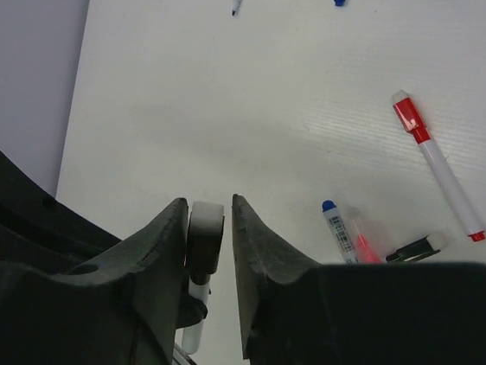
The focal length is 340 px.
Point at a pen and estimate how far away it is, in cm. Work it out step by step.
Pixel: (408, 114)
Opposite edges: (396, 93), (481, 240)
Apparent span = √((481 - 396)² + (240 - 93)²) = 170 px
Real span ≈ 11.4 cm
Depth = focal length × real span / apparent span = 340 × 11.4 / 170 = 22.8 cm
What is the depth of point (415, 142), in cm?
24.6
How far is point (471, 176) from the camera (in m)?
0.221
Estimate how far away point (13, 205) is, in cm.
13.7
